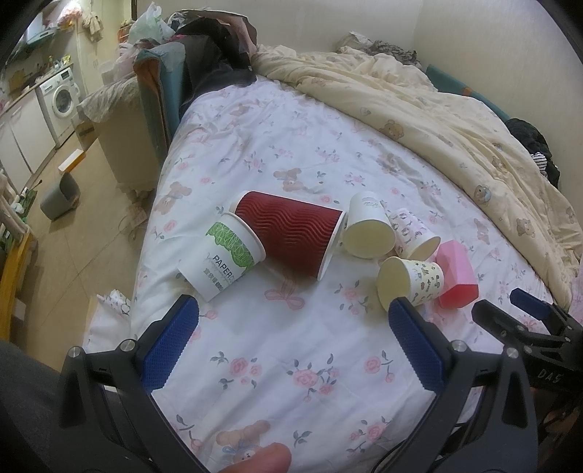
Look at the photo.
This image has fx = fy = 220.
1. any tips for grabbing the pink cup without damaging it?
grip gently, don't squeeze hard
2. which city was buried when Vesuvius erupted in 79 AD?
Pompeii was buried, along with nearby towns such as Herculaneum.
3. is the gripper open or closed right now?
The gripper is open, with its fingers spread wide apart.
4. What's the range from the camera to the pink plastic cup @ 456,277? (Unit: mm) Answer in JSON.
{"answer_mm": 244}
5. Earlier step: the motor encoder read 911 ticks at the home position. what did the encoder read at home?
911 ticks
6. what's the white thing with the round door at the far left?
a front-loading washing machine
